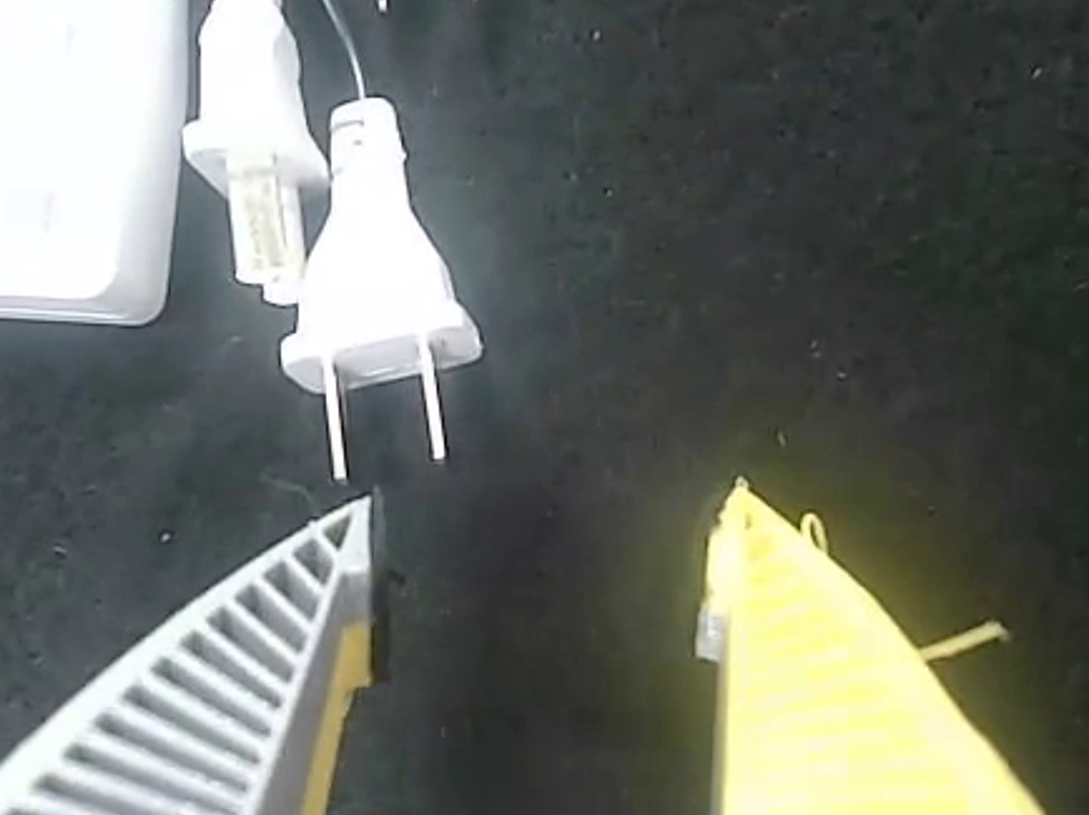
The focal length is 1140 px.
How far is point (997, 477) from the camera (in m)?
0.15
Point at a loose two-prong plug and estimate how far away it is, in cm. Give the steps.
Location: (372, 274)
Edges: (297, 318), (443, 263)
Apparent size = sqrt((443 - 297)^2 + (318 - 263)^2) = 156 px
Real size ≈ 1.9 cm
Depth = focal length * real size / apparent size = 1140 * 1.9 / 156 = 13.9 cm
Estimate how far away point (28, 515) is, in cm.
14.8
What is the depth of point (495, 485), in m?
0.15
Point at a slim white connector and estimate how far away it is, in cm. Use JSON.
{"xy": [247, 96], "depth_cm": 13.8}
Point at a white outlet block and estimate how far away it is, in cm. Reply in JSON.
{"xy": [28, 86], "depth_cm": 14.0}
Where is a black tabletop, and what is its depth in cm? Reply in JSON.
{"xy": [929, 161], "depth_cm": 15.6}
